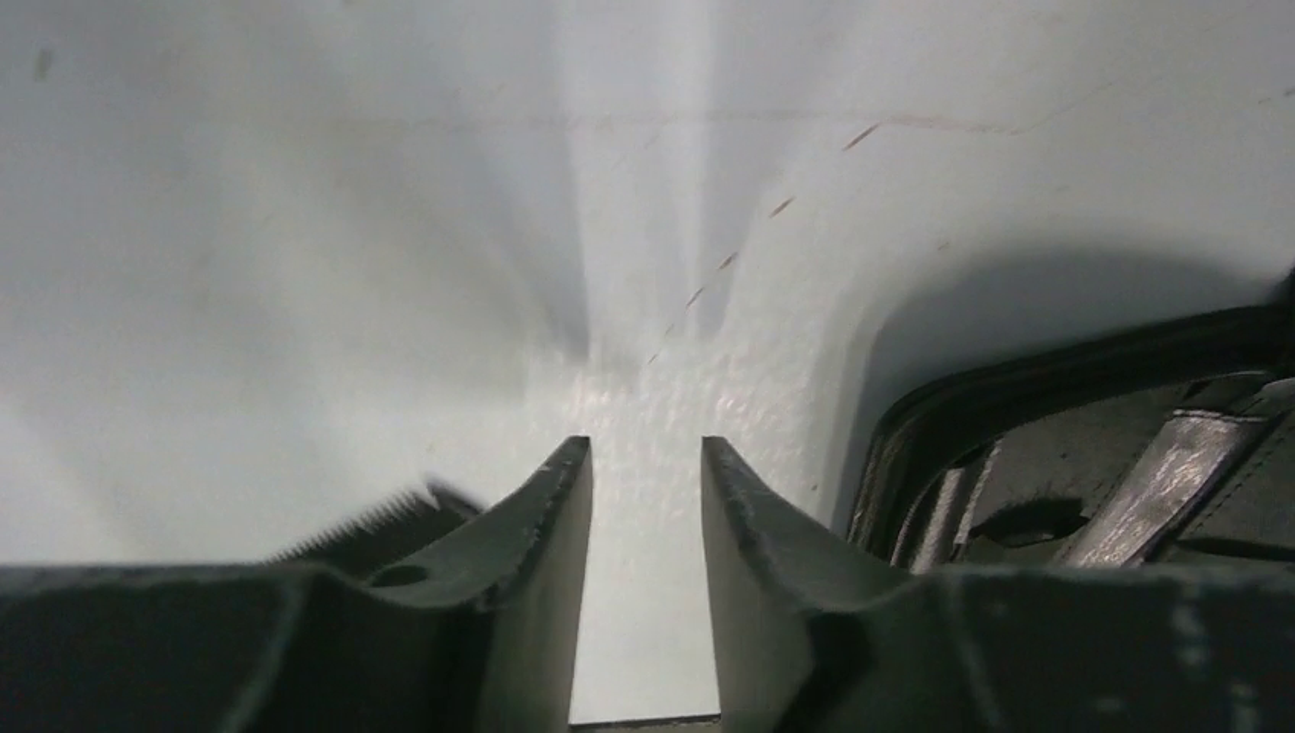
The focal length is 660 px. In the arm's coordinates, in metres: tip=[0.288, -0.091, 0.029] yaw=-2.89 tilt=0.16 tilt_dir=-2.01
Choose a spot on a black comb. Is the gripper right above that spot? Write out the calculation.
Black comb: at (416, 518)
Spot straight below the gripper: (637, 391)
Gap right in the picture: about -0.066 m
Gap up in the picture: about -0.046 m
Picture right, in the arm's axes = (cos(yaw), sin(yaw)) = (cos(-2.89), sin(-2.89)) = (-0.969, -0.249)
Picture up, in the arm's axes = (-sin(yaw), cos(yaw)) = (0.249, -0.969)
Move = gap right * picture right + gap up * picture up = -0.066 * (-0.969, -0.249) + (-0.046) * (0.249, -0.969) = (0.052, 0.061) m
Target = tip + move = (0.288, -0.091) + (0.052, 0.061) = (0.340, -0.030) m
Distance to move = sqrt(0.052^2 + 0.061^2) = 0.080 m
Lined up (within 0.02 m)? 0.080 >= 0.02, so no
